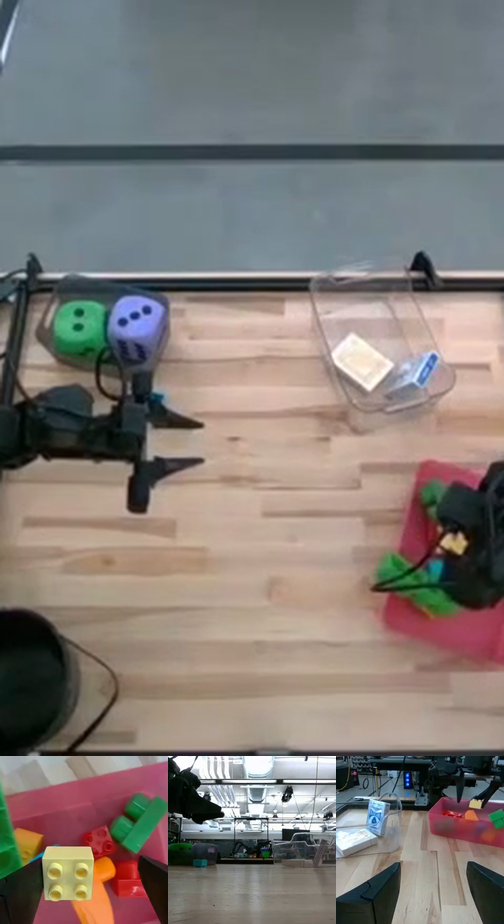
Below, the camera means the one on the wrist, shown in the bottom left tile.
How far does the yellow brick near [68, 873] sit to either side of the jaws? 1.9 cm to the left
